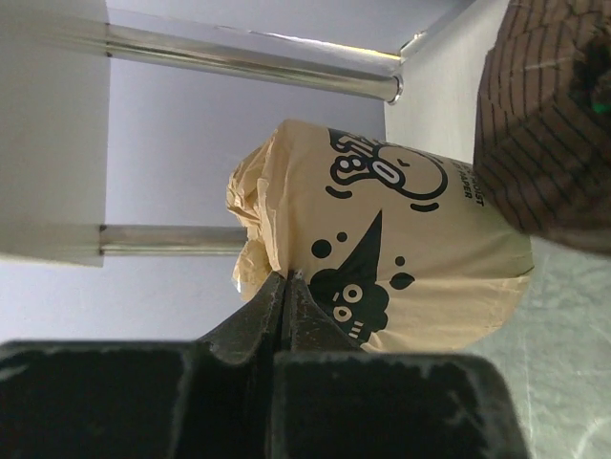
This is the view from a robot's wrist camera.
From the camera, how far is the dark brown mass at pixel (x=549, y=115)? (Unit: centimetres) ~12.0 cm
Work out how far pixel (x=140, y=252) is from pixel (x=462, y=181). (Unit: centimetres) ~22.7 cm
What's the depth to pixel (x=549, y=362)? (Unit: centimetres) ~29.9 cm
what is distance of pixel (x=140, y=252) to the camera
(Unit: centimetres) ~28.1 cm
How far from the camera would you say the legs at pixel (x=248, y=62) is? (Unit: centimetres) ~32.0 cm
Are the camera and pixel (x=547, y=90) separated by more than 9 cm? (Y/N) Y
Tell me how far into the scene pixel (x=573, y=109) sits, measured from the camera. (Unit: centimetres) ~11.3 cm
